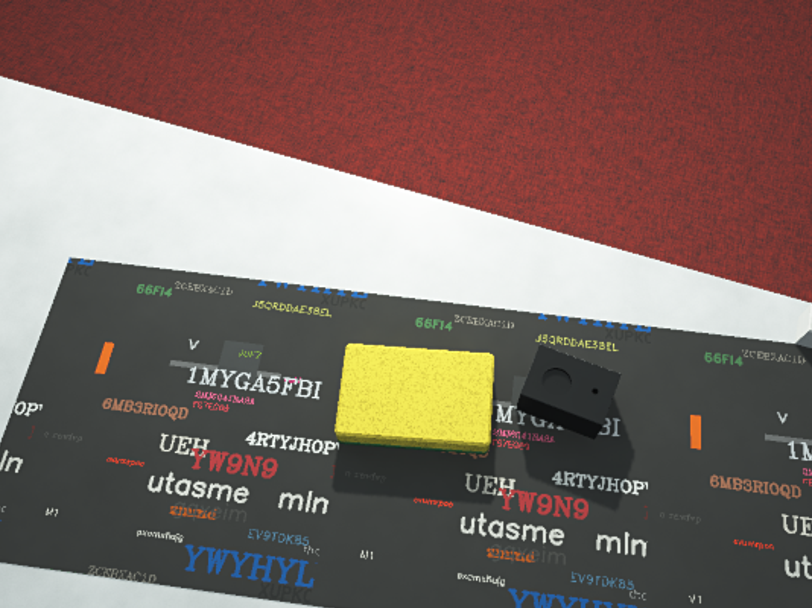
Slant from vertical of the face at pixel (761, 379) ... 90 deg
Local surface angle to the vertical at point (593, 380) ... 89 deg
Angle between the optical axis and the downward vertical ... 28 deg
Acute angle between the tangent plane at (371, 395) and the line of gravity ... 90 deg
